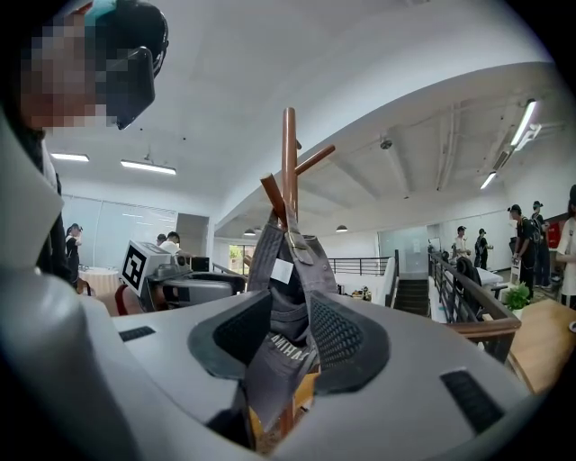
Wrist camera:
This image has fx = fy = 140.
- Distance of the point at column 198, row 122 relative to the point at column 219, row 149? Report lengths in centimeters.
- Around 85.4 centimeters, point to point.
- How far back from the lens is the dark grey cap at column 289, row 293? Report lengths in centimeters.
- Roughly 19.4 centimeters from the viewpoint.
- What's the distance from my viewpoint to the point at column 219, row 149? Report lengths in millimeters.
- Roughly 2830 millimeters.
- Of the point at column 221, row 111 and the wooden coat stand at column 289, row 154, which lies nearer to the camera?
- Pretty sure it's the wooden coat stand at column 289, row 154.
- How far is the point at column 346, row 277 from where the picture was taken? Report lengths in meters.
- 6.463 meters or so.
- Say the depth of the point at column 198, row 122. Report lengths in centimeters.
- The camera is 200.6 centimeters from the point at column 198, row 122.
